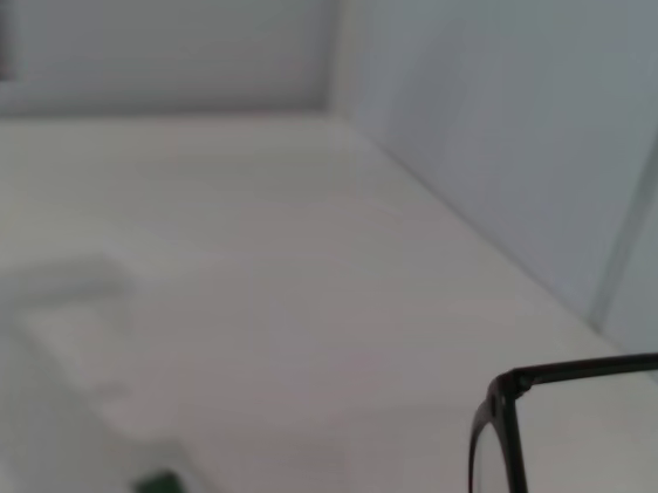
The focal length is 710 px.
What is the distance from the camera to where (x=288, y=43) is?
0.784 meters

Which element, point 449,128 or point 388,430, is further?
point 449,128

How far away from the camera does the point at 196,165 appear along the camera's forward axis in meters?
0.662

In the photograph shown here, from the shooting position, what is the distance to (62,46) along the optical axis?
673 mm

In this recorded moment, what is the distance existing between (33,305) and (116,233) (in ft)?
0.331

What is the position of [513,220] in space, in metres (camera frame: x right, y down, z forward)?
(0.161, -0.022, 0.618)

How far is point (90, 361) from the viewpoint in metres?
0.423

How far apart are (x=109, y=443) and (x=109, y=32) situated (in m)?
0.446

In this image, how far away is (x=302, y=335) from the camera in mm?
483

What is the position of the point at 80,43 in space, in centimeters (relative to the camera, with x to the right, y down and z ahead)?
(-23.4, -19.0, 67.9)

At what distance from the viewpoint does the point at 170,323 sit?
466 mm

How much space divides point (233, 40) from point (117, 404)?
1.521ft

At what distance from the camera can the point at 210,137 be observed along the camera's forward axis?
71.9 centimetres

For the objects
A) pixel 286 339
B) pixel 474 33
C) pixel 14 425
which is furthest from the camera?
pixel 474 33

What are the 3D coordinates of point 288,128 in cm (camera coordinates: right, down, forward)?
(-4.4, -12.9, 77.7)

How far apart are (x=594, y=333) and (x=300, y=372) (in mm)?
250

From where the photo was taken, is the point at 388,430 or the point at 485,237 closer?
the point at 388,430

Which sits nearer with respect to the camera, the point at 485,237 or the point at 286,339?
the point at 286,339

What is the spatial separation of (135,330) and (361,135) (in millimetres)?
414

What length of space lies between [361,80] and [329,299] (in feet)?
1.066

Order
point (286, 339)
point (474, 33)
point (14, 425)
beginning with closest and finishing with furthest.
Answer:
1. point (14, 425)
2. point (286, 339)
3. point (474, 33)

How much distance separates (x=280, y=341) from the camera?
0.473 m

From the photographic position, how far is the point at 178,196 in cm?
60.7
